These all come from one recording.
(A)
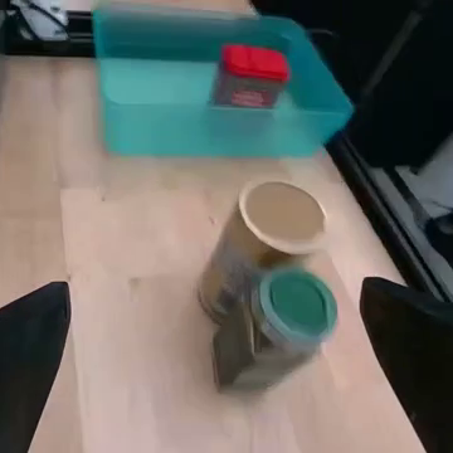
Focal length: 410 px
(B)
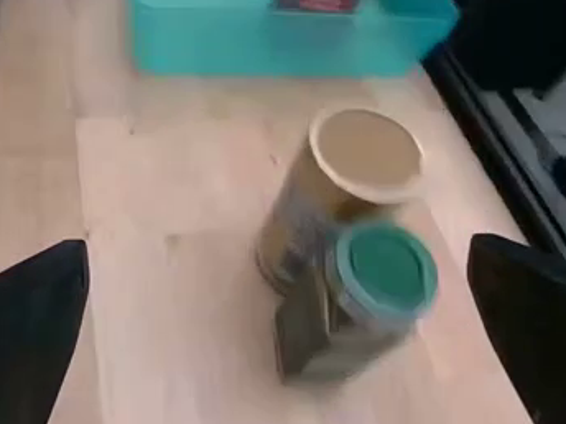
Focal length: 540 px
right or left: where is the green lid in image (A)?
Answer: right
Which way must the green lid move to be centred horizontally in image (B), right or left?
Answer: left
